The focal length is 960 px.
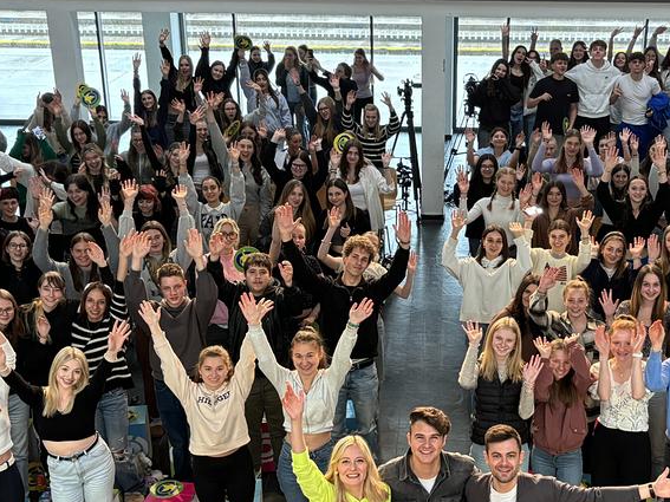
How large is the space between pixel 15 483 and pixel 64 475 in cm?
27

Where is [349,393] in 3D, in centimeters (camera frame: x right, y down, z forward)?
(10, 95, 635)

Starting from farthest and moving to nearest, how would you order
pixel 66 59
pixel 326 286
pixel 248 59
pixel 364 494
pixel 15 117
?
1. pixel 15 117
2. pixel 66 59
3. pixel 248 59
4. pixel 326 286
5. pixel 364 494

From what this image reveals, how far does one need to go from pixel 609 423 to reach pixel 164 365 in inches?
98.9

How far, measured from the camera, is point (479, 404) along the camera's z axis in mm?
5393

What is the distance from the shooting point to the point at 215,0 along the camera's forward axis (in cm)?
1230

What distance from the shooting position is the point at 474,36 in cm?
1737

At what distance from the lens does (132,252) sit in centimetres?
664

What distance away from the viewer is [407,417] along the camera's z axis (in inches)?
299

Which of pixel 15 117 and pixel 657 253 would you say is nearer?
pixel 657 253

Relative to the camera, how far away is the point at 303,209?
26.5 feet

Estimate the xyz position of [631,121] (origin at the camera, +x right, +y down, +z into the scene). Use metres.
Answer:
(3.39, -1.48, 10.76)

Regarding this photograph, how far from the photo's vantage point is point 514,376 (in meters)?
5.27

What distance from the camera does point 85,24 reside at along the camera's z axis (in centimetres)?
1810

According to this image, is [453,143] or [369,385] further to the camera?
[453,143]

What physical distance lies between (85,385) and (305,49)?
8593mm

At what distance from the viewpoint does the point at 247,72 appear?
486 inches

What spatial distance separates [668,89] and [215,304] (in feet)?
22.6

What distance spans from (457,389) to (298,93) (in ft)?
18.4

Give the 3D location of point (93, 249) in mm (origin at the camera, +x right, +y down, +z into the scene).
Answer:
(-1607, 2, 6677)

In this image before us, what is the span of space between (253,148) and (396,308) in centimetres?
230

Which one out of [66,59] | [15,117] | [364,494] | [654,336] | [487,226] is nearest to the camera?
[364,494]

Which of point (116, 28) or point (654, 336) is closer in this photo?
point (654, 336)
